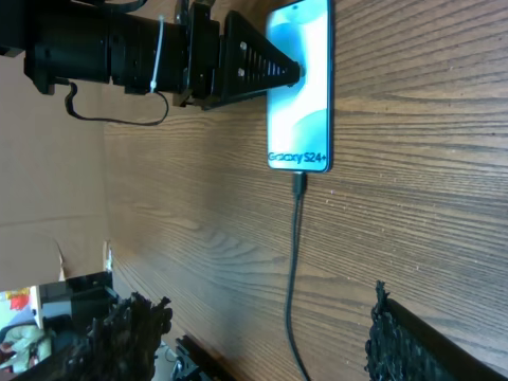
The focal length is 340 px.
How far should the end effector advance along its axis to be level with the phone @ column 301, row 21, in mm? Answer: The remaining forward travel before the fingers are even with the phone @ column 301, row 21 is 282 mm.
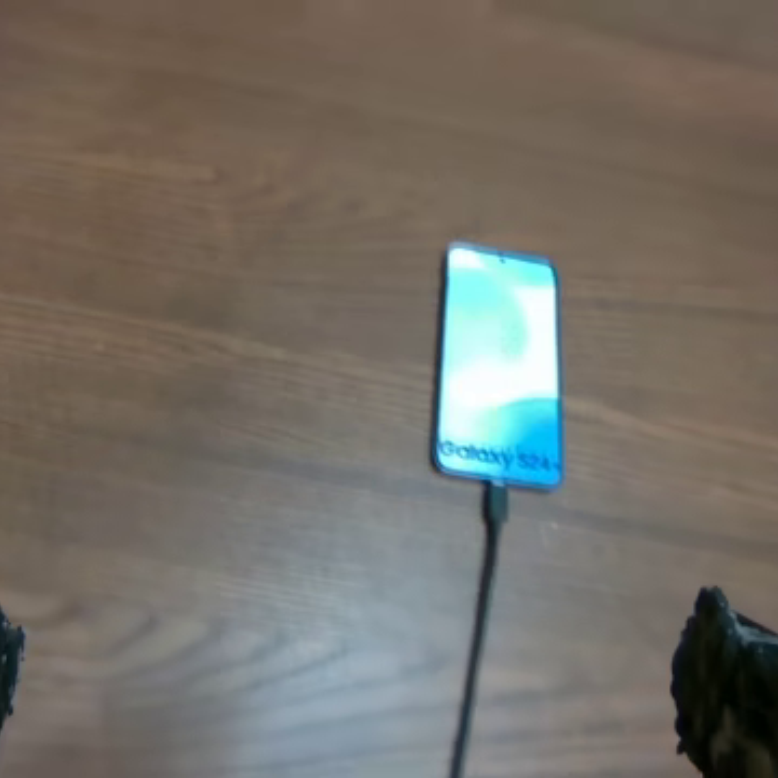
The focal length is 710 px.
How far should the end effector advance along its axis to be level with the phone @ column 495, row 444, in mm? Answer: The remaining forward travel before the fingers are even with the phone @ column 495, row 444 is 274 mm.
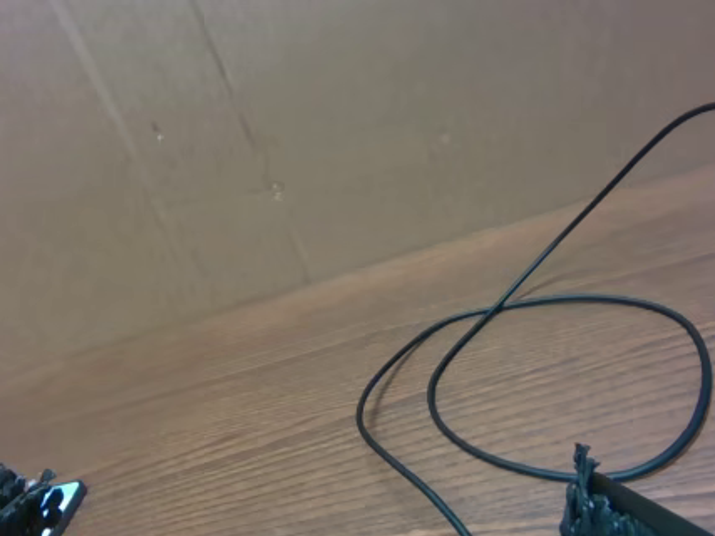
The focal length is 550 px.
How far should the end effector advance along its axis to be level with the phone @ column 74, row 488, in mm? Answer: The remaining forward travel before the fingers are even with the phone @ column 74, row 488 is 277 mm.
